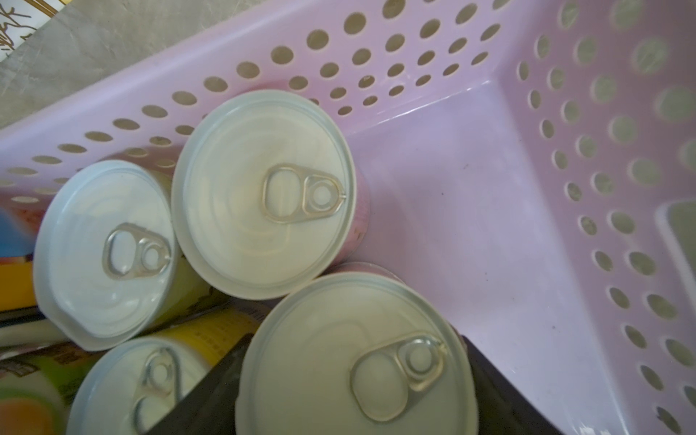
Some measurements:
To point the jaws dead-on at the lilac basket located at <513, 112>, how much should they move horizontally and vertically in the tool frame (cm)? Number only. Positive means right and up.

9.2, 7.3

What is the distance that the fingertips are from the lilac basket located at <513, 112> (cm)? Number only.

14.3

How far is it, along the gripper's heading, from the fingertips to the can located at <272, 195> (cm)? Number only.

2.5

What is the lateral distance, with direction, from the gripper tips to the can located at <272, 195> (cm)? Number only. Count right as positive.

-3.0

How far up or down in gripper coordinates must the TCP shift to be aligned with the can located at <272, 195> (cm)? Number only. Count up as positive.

5.0

